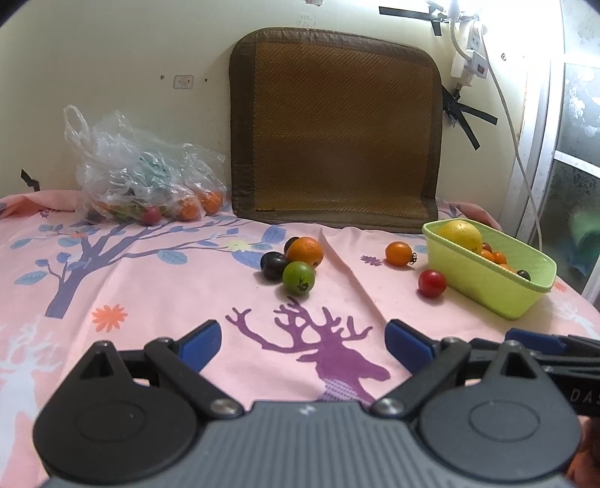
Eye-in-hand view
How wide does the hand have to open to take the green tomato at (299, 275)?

27 mm

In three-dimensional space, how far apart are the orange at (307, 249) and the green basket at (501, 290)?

201 mm

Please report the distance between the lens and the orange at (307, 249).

261 mm

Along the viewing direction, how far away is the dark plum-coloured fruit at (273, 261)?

251 mm

